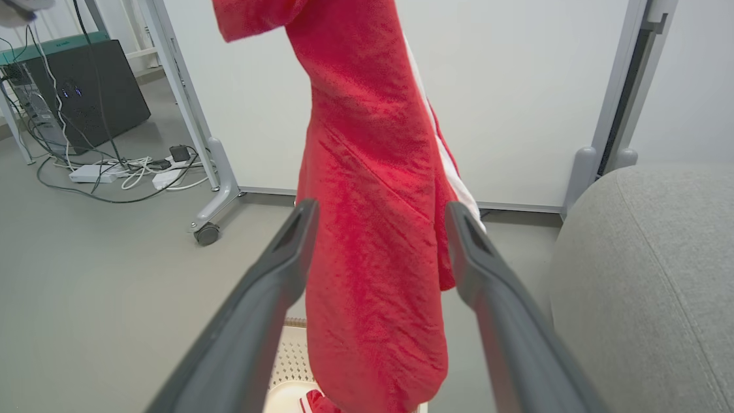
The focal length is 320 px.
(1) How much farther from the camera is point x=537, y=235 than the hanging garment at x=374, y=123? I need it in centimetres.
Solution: 66.6 cm
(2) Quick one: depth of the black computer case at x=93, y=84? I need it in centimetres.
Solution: 156.0 cm
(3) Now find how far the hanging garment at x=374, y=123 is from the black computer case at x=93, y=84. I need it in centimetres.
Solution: 204.5 cm
